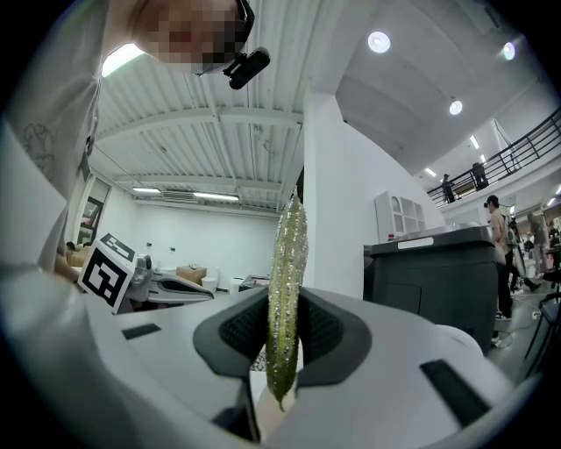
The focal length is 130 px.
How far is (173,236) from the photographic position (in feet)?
12.427

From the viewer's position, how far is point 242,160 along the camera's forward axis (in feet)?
7.523

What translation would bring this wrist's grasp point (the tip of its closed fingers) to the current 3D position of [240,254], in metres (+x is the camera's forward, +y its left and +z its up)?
(3.947, 1.377, -0.990)

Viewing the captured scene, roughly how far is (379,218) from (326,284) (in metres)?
1.725

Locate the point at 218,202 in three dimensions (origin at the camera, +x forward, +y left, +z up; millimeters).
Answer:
(4193, 2204, 673)

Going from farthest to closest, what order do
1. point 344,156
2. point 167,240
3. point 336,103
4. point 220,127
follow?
1. point 167,240
2. point 220,127
3. point 336,103
4. point 344,156

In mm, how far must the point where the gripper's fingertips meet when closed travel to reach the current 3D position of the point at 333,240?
478

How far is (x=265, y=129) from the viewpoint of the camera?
1.641 meters

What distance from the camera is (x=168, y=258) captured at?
11.805 ft

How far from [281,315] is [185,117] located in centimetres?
214.7

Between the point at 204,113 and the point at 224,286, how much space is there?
4321 millimetres

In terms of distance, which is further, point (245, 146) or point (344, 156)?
point (245, 146)

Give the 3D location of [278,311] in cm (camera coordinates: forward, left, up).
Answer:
(6.9, 0.3, -5.3)

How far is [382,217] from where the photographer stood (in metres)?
1.624

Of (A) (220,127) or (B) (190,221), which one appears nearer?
(A) (220,127)

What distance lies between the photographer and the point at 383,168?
2035mm

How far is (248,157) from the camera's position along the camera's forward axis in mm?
2222

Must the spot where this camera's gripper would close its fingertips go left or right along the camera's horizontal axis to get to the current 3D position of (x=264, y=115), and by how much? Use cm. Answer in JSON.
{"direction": "left", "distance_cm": 22.4}

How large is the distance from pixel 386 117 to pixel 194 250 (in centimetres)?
760.9

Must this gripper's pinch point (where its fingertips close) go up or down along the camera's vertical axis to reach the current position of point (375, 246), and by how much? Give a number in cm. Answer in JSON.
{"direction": "down", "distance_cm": 5.3}

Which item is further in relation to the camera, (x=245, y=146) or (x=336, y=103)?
(x=245, y=146)

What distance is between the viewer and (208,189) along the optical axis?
329.2 centimetres

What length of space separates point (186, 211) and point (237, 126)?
3.800m

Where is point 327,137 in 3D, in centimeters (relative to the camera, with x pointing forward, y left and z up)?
(69.8, -25.9, 50.9)

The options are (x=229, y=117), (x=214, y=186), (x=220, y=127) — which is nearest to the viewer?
(x=229, y=117)

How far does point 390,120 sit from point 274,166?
14.279 feet

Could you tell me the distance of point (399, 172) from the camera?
83.67 inches
